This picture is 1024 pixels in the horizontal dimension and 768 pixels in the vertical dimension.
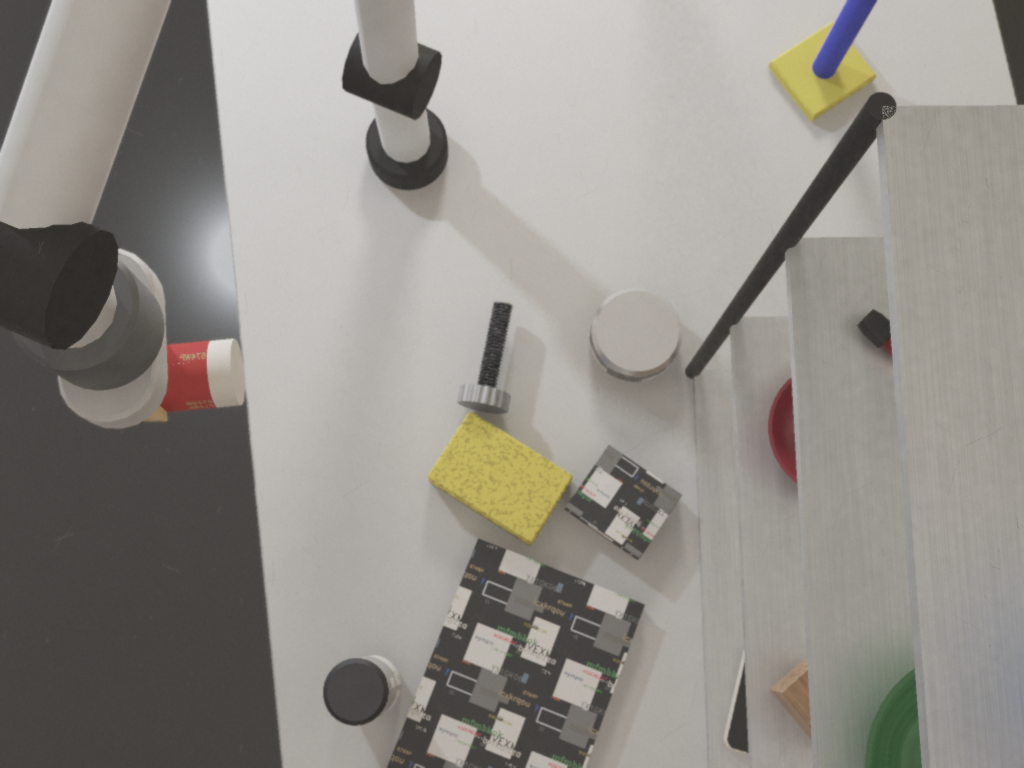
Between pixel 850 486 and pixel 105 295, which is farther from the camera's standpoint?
pixel 850 486

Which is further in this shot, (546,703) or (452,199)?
(452,199)

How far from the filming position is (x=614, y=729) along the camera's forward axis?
1.11 m

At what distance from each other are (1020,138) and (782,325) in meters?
0.40

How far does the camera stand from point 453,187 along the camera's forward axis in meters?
1.21

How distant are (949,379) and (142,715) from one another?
1.60m

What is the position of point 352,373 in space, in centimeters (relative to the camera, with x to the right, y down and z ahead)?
(-15.2, -1.0, 117.1)

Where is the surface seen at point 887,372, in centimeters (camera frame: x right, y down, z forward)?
(23.2, -0.7, 75.9)

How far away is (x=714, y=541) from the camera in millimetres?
1131

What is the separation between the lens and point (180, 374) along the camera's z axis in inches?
31.07

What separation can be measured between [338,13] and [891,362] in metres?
0.73

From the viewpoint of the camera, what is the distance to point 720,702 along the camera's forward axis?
1.10m

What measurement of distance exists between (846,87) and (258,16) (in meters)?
0.59

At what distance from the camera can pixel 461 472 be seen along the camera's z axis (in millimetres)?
1120

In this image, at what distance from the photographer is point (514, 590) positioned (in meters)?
1.12

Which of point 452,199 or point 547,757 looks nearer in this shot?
point 547,757

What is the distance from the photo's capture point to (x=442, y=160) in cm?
118.4

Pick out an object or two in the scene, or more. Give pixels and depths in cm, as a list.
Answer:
- sponge [500, 478]: 111.9 cm
- plug [877, 330]: 75.1 cm
